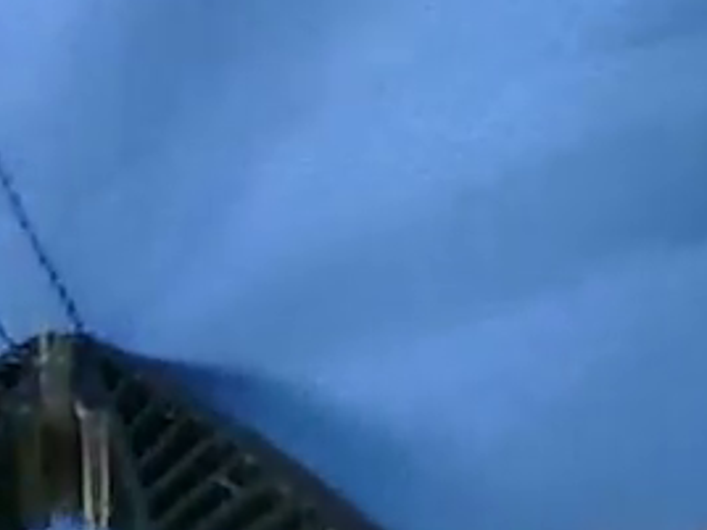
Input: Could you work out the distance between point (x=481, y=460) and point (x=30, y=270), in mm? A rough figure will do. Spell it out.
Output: Forty-nine millimetres.
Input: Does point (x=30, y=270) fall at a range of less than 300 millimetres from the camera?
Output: Yes.
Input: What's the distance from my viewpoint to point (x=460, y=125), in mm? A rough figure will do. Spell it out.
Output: One hundred thirteen millimetres.
